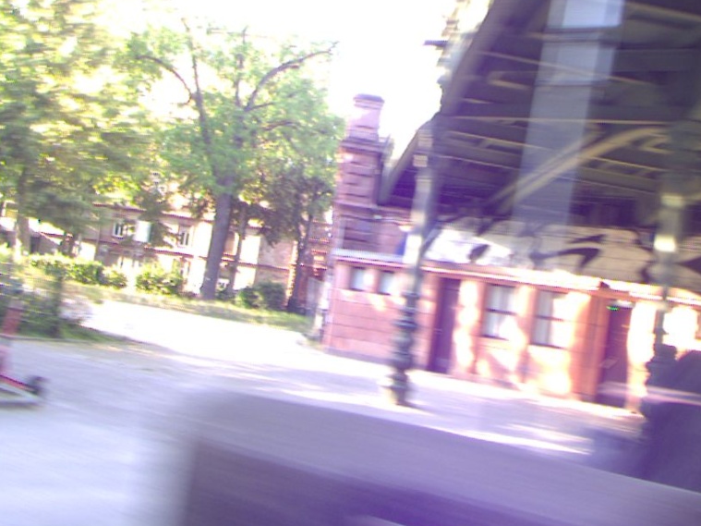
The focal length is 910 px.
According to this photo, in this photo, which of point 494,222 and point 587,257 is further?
point 494,222

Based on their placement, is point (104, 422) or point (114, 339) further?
point (114, 339)

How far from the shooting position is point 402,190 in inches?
1182

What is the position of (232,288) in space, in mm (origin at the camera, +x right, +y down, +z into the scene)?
(-7582, 1655, 59550)

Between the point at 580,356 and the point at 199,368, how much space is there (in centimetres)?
884

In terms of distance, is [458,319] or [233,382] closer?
[233,382]

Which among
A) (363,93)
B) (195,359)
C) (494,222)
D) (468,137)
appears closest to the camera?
(195,359)

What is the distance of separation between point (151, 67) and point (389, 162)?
81.4 feet

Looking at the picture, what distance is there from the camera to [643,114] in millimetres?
13485

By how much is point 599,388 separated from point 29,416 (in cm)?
1455

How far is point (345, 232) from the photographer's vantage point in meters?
28.2

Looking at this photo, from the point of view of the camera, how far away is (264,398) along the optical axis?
13.7 metres

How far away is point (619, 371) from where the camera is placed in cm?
2062

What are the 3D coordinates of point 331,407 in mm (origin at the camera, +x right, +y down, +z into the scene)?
(-271, 2097, 13764)

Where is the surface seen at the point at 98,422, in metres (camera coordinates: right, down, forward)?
(-2.67, 1.63, 9.86)

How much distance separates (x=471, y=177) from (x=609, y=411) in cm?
872

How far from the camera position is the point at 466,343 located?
22357mm

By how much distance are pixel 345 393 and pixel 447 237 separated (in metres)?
11.7

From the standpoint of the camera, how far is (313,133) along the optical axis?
138ft

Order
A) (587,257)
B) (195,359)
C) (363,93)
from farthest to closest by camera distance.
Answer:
(363,93), (587,257), (195,359)

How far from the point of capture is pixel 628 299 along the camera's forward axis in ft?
67.0

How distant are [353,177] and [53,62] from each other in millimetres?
10600

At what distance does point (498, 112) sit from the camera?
14808 mm
